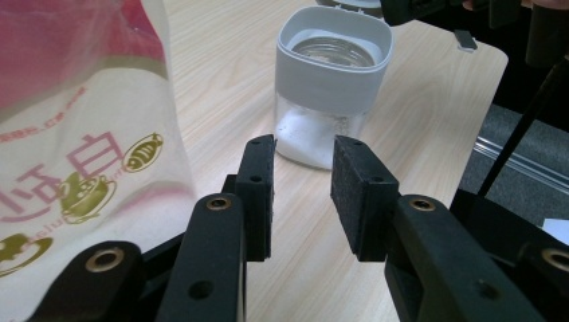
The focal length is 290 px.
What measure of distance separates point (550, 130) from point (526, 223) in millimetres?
1233

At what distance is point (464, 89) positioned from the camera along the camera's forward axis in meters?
0.34

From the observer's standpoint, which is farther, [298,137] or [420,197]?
[298,137]

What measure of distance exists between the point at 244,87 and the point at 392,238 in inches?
10.46

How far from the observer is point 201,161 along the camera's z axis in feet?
0.82

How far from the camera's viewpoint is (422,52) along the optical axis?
38.0 centimetres

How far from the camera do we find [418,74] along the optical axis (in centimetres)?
35.0

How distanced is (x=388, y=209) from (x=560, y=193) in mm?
1331

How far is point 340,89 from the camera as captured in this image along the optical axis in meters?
0.18

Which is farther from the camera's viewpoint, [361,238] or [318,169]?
[318,169]

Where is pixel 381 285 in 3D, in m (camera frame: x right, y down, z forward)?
(0.066, 0.084, 0.197)

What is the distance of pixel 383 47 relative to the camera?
0.21m

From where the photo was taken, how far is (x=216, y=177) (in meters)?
0.24

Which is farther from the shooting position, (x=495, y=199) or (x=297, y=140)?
(x=495, y=199)

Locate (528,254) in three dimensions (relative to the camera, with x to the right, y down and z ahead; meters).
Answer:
(0.054, 0.021, 0.064)

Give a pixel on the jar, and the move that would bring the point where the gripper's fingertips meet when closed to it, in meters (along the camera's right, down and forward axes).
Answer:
(329, 74), offset (0.018, -0.061, 0.065)

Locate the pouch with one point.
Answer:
[81, 134]

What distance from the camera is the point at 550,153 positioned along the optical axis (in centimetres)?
113.7

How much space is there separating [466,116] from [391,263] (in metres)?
0.29
